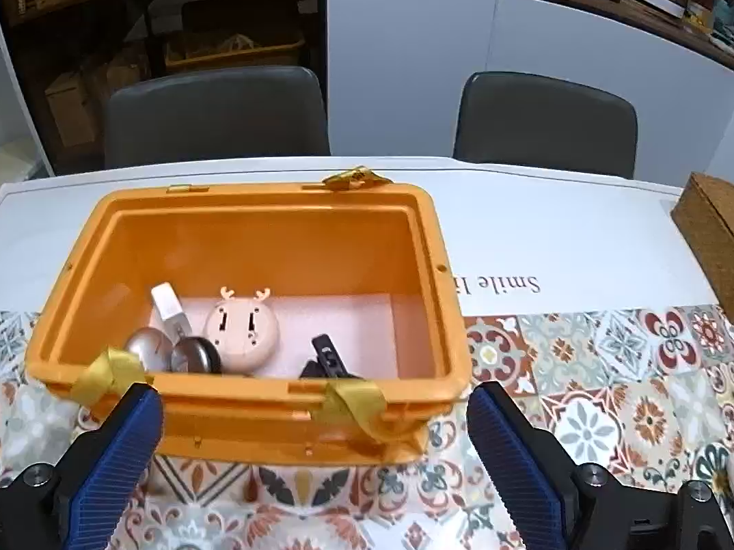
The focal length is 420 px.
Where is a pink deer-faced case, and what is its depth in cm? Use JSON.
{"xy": [242, 331], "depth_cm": 36.8}
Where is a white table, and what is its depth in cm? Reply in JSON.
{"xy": [547, 218], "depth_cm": 53.6}
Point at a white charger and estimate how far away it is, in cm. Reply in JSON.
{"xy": [167, 306], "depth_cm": 39.0}
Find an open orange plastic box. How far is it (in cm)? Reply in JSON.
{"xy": [439, 294], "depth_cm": 27.1}
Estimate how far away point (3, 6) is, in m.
0.701
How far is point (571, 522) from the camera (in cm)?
6.2
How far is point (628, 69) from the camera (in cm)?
84.1
